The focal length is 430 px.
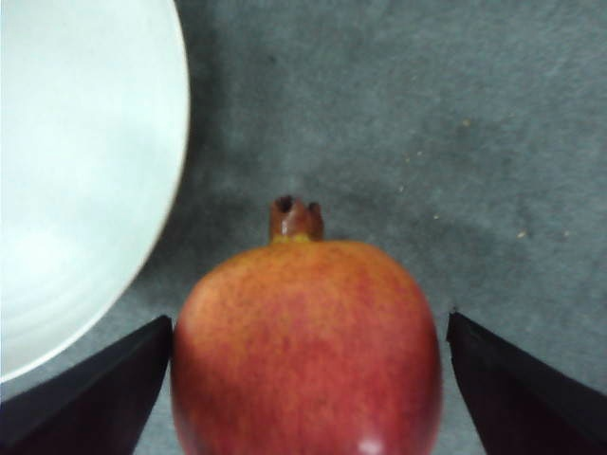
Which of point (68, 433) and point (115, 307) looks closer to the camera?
point (68, 433)

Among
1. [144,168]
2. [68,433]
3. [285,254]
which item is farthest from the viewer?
[144,168]

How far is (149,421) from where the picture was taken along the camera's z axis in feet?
0.56

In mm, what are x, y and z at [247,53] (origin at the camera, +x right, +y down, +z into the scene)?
(-24, -63, 158)

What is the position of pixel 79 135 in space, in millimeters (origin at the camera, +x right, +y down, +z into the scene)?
(-86, -34, 159)

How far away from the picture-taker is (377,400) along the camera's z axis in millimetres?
92

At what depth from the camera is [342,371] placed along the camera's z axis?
91 millimetres

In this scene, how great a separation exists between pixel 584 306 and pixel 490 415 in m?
0.08

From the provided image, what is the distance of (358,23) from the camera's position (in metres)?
0.16

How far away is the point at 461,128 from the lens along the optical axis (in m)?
0.16

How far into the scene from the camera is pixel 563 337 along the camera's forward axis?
161 millimetres

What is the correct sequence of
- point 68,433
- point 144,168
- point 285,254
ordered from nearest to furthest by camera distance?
point 68,433 → point 285,254 → point 144,168

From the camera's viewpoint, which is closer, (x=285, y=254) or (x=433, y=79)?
(x=285, y=254)

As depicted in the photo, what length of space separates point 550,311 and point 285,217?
0.11 metres

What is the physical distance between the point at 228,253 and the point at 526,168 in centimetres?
11.5

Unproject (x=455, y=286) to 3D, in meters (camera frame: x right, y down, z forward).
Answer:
(0.054, 0.023, 0.160)

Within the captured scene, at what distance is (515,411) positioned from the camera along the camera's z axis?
9.2 cm

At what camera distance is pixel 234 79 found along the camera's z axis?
6.23 inches

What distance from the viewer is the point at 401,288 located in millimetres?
109

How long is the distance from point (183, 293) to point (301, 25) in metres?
0.11

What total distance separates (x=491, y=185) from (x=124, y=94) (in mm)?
136

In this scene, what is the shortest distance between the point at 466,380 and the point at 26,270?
158mm

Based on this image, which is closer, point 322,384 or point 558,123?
point 322,384
